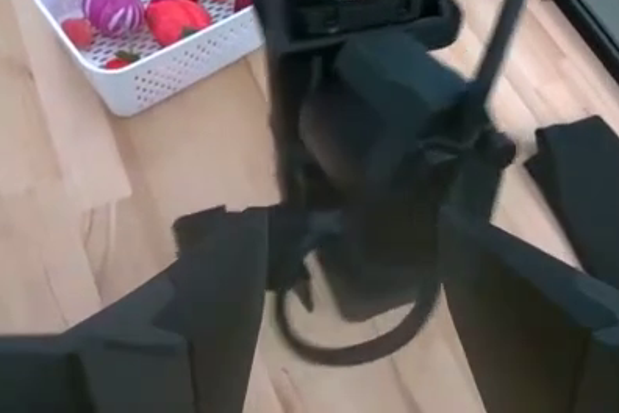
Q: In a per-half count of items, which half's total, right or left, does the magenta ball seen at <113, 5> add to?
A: left
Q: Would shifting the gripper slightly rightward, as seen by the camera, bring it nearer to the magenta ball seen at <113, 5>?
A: no
